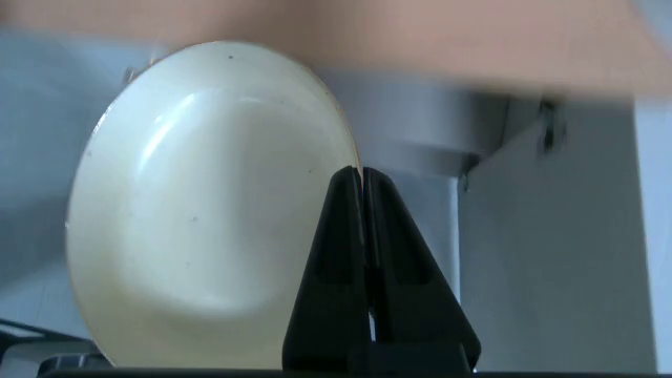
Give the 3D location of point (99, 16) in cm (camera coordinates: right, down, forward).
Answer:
(-21.4, -15.6, 31.1)

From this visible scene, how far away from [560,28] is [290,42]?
19.3cm

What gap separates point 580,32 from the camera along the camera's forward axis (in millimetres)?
231

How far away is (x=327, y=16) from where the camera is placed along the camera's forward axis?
0.886ft

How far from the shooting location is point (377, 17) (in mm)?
263

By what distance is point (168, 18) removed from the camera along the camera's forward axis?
298mm

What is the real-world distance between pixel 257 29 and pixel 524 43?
0.200 m

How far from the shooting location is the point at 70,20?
1.033 ft

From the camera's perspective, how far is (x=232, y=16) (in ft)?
0.938

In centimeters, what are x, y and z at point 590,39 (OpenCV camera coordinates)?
(16.9, -9.9, 22.9)

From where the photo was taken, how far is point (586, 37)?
0.754 feet

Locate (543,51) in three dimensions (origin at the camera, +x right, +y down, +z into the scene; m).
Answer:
(0.141, -0.093, 0.234)

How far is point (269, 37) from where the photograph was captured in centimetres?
27.8

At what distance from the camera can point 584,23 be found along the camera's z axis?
232 millimetres
